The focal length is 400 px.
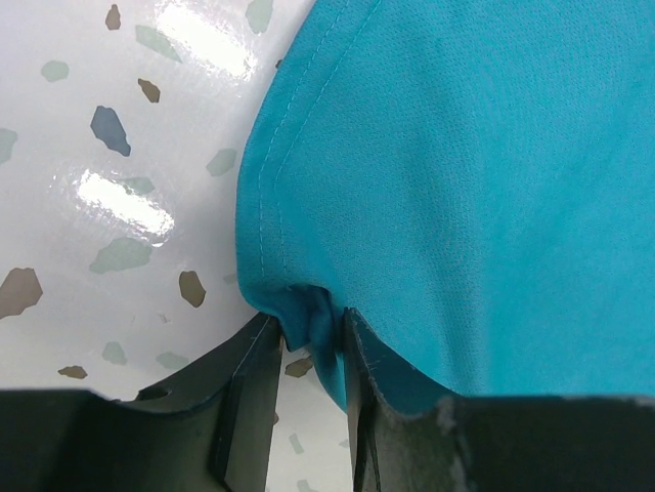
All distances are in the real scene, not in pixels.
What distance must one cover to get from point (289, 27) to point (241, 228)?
6.8cm

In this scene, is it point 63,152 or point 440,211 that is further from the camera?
point 440,211

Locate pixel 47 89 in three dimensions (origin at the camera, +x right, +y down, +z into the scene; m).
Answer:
(-0.086, -0.048, 0.119)

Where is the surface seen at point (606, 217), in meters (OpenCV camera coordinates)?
(0.115, -0.013, 0.167)

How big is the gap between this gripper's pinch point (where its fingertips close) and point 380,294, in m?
0.028

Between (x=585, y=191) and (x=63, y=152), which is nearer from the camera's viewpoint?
(x=63, y=152)

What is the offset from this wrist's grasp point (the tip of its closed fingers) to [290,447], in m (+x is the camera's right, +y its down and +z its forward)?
(-0.010, 0.058, 0.018)

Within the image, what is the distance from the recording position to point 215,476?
0.064m

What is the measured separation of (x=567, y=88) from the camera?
0.150 meters

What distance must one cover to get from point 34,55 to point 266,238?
0.087 meters

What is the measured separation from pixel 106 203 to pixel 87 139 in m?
0.020

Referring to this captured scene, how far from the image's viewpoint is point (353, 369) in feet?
0.316

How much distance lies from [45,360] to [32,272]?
0.032 m

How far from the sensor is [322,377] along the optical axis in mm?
157

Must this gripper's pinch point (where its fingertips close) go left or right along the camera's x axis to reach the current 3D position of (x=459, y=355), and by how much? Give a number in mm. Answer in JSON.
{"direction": "right", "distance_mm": 61}

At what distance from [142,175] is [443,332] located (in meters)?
0.127

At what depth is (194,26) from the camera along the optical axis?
12.3 cm

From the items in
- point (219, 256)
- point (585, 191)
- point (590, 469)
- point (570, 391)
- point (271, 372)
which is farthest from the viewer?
point (570, 391)

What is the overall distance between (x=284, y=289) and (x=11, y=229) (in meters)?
0.089

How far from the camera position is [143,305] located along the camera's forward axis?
0.140 meters

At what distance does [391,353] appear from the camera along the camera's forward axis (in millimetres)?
98

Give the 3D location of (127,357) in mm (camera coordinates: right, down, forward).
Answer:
(-75, 39, 143)

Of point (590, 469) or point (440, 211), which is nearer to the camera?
point (590, 469)

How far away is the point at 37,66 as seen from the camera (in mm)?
117

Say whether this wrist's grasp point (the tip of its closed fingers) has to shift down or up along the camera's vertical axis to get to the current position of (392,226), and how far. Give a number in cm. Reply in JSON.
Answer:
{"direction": "up", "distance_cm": 3.3}

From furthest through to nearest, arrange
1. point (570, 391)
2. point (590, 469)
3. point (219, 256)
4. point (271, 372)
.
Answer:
point (570, 391)
point (219, 256)
point (271, 372)
point (590, 469)

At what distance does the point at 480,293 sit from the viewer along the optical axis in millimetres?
161
